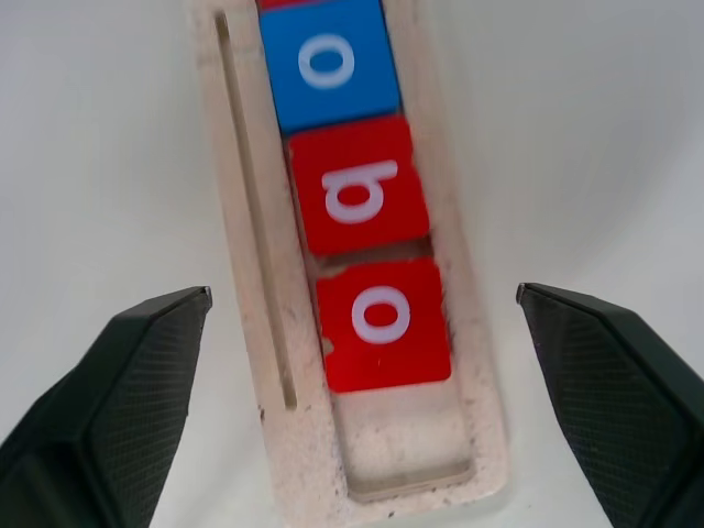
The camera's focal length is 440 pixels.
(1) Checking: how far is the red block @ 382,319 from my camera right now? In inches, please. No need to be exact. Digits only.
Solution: 4
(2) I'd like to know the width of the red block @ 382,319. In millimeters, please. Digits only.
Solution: 32
